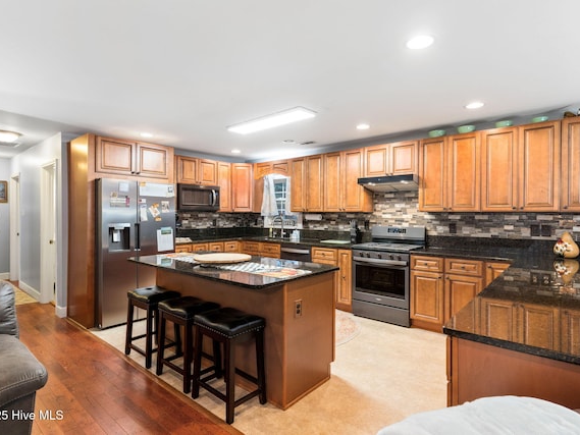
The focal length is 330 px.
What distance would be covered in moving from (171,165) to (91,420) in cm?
335

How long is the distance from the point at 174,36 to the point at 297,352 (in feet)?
7.32

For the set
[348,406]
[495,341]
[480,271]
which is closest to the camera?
[495,341]

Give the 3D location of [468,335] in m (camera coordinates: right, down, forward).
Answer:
(0.67, 0.45, 1.23)

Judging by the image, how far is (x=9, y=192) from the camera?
6.51 m

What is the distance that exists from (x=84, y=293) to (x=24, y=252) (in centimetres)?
266

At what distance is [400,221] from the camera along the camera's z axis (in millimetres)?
4555

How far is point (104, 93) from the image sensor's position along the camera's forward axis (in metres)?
2.90

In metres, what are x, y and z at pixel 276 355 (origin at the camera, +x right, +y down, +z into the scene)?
(-0.09, 0.96, 2.31)

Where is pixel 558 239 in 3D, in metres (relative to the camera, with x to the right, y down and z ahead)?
(2.79, 0.23, 3.39)

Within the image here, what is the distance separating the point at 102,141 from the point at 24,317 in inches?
99.4

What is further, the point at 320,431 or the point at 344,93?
the point at 344,93

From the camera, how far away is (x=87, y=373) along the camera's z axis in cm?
282

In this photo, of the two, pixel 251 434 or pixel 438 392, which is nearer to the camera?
pixel 251 434

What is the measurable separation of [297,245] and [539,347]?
3.90 m

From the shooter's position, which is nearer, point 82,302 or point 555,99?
point 555,99

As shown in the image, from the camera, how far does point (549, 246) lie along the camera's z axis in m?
3.47

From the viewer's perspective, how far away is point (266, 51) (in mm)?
2183

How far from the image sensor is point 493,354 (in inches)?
49.0

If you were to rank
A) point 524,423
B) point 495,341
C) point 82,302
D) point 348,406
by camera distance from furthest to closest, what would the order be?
point 82,302
point 348,406
point 495,341
point 524,423

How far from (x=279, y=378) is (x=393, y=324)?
83.7 inches

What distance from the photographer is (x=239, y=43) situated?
2083 mm

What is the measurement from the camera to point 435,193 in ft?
12.9
